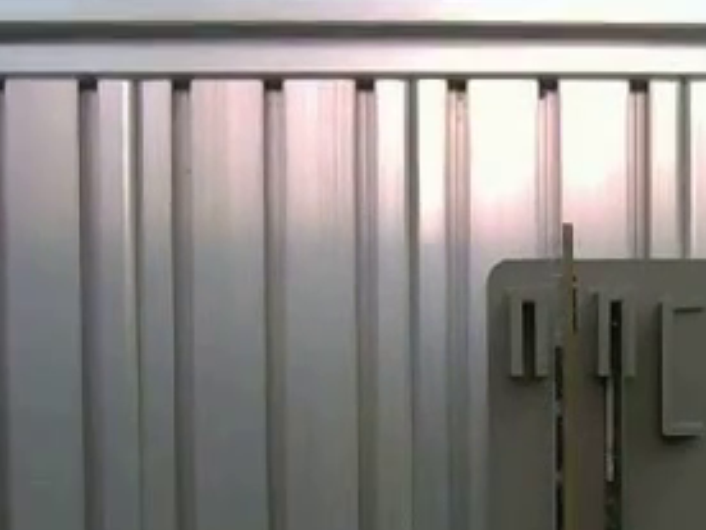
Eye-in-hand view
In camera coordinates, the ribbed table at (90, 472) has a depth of 46 cm.
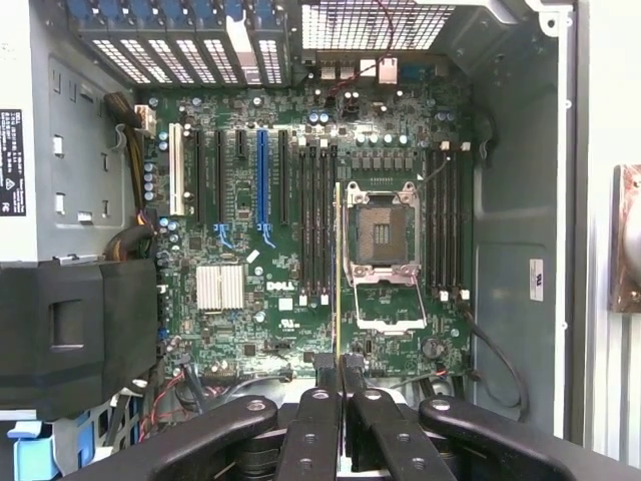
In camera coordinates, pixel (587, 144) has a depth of 24 cm.
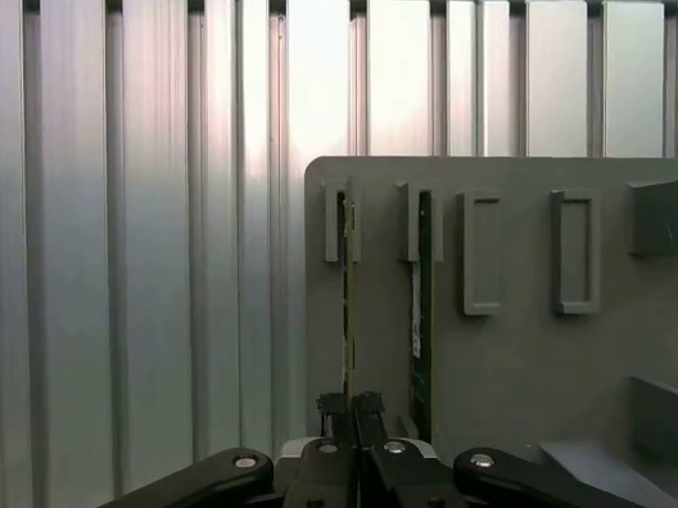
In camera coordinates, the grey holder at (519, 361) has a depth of 25 cm.
